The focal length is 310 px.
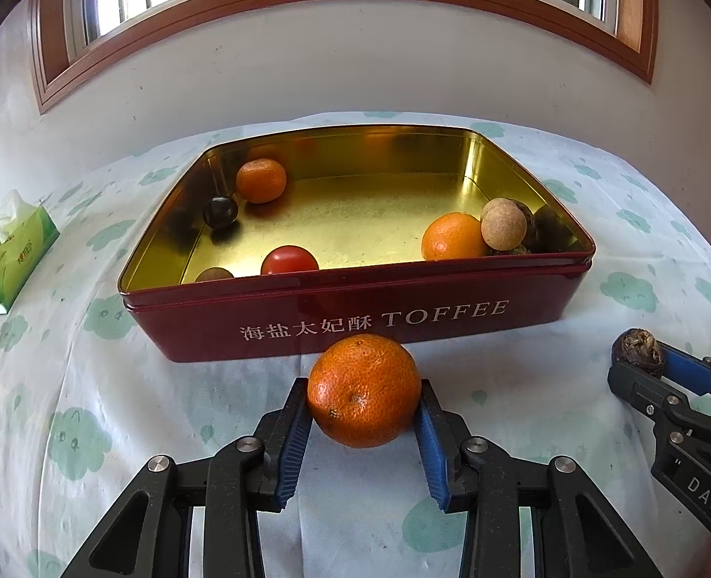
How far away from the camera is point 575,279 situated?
0.125 m

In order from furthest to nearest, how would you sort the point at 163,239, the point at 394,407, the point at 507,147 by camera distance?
1. the point at 507,147
2. the point at 163,239
3. the point at 394,407

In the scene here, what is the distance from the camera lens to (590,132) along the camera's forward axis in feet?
1.618

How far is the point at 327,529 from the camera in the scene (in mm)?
87

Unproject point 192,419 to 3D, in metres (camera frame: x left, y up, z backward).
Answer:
(0.076, -0.059, -0.117)

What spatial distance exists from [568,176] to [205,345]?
414mm

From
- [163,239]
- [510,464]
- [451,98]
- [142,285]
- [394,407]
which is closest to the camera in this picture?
[510,464]

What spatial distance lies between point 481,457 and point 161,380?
0.487 feet

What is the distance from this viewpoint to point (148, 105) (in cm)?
45.1

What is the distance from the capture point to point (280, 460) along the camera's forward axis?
0.069 m

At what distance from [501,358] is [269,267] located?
0.406ft

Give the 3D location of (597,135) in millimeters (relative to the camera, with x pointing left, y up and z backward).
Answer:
(-578, 384, -495)

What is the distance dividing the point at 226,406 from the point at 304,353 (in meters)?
0.045

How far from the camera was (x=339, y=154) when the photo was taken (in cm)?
24.7

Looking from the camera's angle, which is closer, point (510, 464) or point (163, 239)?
point (510, 464)

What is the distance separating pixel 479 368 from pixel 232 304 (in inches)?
4.45

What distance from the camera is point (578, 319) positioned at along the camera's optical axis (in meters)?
0.150

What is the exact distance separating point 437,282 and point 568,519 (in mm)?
92

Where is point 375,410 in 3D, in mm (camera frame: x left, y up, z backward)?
(-6, -38, -91)

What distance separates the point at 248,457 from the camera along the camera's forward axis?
0.222 ft

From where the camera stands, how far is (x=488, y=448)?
0.070 m

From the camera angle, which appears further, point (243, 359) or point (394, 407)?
point (243, 359)

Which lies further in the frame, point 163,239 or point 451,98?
point 451,98
